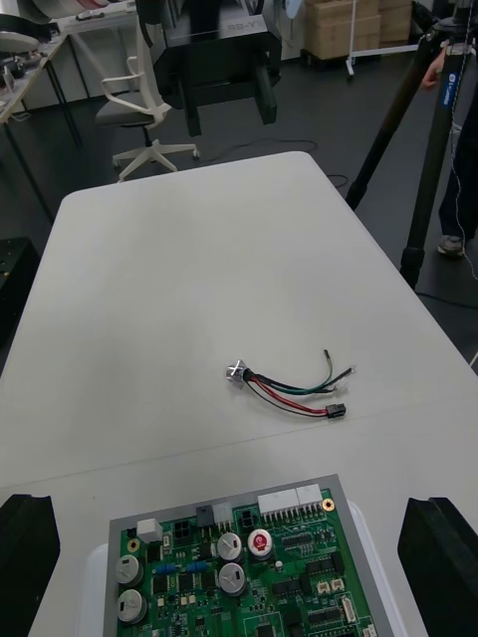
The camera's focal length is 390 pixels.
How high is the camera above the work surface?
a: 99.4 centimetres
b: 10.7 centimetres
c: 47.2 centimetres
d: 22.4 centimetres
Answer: c
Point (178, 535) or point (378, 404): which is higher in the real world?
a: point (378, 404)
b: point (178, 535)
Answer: b
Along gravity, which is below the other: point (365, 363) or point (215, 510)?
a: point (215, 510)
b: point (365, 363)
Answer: b
